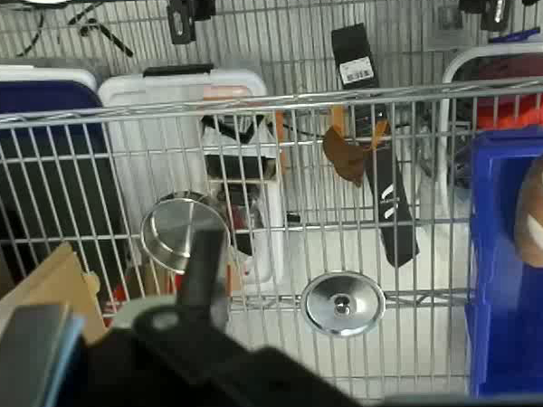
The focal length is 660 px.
(1) Estimate the real-world distance between the pot @ (172, 227) and the surface at (129, 35). Answer in a sentence.
Solution: They're about 77.4 cm apart.
(2) Locate a steel lid and estimate the distance from the camera (centimeters).
Solution: (344, 304), 75.2 cm
